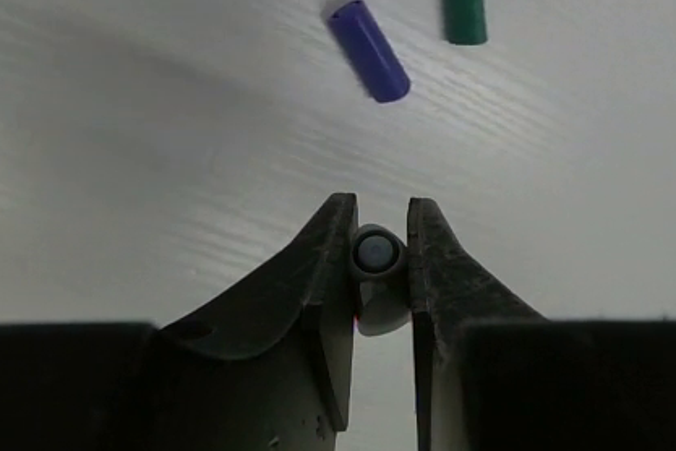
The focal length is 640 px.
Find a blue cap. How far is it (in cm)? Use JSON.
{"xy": [350, 23], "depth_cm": 18.0}
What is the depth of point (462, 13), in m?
0.193
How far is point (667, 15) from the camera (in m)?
0.235
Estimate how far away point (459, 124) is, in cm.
21.2
